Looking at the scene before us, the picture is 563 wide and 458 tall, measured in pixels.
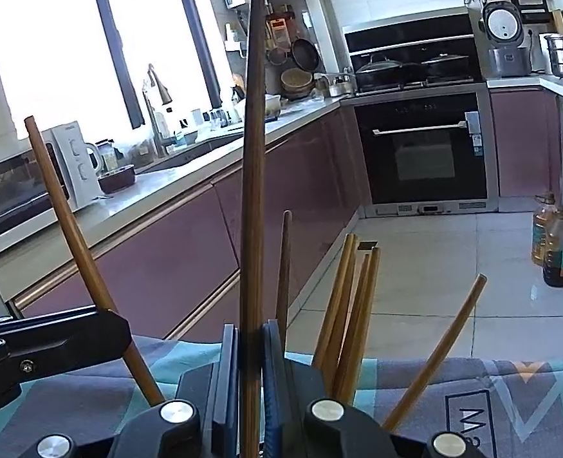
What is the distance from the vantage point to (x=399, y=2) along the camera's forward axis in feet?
8.007

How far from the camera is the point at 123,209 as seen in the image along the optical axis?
0.894m

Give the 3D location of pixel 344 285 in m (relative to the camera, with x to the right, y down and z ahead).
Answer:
(0.032, 0.028, 0.195)

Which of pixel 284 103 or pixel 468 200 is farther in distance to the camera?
pixel 284 103

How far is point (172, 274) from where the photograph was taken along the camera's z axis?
40.96 inches

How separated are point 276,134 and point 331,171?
0.690 meters

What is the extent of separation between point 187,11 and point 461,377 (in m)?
2.620

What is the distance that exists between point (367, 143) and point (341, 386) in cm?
240.4

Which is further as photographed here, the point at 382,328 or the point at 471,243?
the point at 471,243

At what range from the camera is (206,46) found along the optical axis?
2392 mm

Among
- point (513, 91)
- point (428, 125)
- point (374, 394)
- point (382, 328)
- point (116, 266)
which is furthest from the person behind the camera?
point (428, 125)

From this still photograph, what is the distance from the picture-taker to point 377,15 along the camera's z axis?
2.556 m

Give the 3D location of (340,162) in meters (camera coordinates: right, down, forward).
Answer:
(0.364, -0.408, 2.406)

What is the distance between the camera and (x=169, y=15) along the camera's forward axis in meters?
2.147

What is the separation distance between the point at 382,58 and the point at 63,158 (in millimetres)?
2190

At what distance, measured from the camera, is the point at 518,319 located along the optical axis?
1352mm

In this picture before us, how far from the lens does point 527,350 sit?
1190mm

